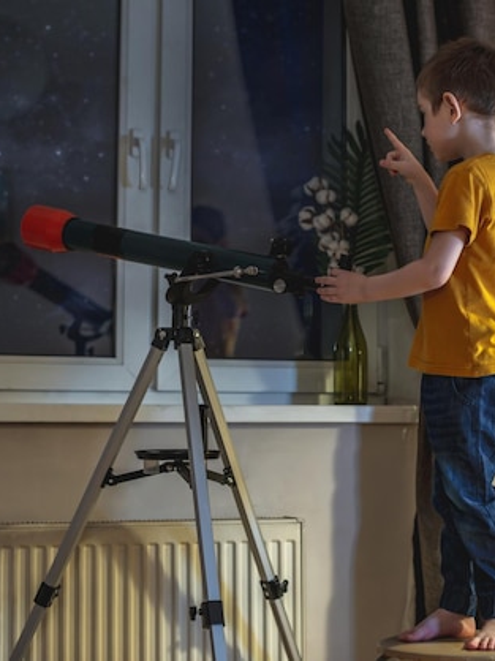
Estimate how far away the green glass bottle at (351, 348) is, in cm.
295.5
